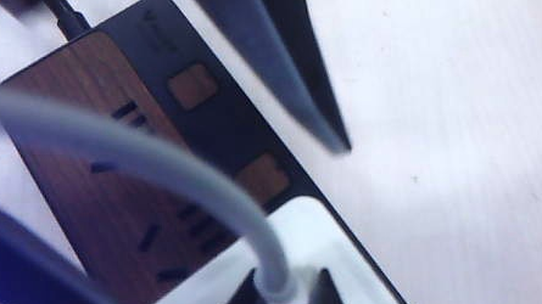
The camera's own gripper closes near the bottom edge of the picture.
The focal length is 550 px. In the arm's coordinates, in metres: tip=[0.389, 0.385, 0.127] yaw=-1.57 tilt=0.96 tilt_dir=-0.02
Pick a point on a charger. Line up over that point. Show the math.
Charger: pixel (309, 283)
Where the gripper would land: (287, 289)
Error right in the image ≈ 0.004 m
Error up in the image ≈ 0.001 m
Image right, in the arm's axes = (cos(yaw), sin(yaw)) = (cos(-1.57), sin(-1.57)) = (0.001, -1.000)
Image up, in the arm's axes = (-sin(yaw), cos(yaw)) = (1.000, 0.001)
Move = error right × image right + error up × image up = 0.004 × (0.001, -1.000) + 0.001 × (1.000, 0.001) = (0.001, -0.004) m
Target = tip + move = (0.389, 0.385) + (0.001, -0.004) = (0.390, 0.381) m
Length of the move = √(0.001² + (-0.004)²) = 0.004 m
Lined up to begin with (within 0.02 m)? 0.004 < 0.02, so yes
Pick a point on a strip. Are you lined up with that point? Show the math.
Strip: pixel (126, 203)
Where the gripper would land: (287, 289)
Error right in the image ≈ -0.054 m
Error up in the image ≈ 0.026 m
Image right, in the arm's axes = (cos(yaw), sin(yaw)) = (cos(-1.57), sin(-1.57)) = (0.001, -1.000)
Image up, in the arm's axes = (-sin(yaw), cos(yaw)) = (1.000, 0.001)
Move = error right × image right + error up × image up = -0.054 × (0.001, -1.000) + 0.026 × (1.000, 0.001) = (0.026, 0.054) m
Target = tip + move = (0.389, 0.385) + (0.026, 0.054) = (0.415, 0.439) m
Length of the move = √(0.026² + 0.054²) = 0.060 m
Lined up (within 0.02 m)? 0.060 ≥ 0.02, so no
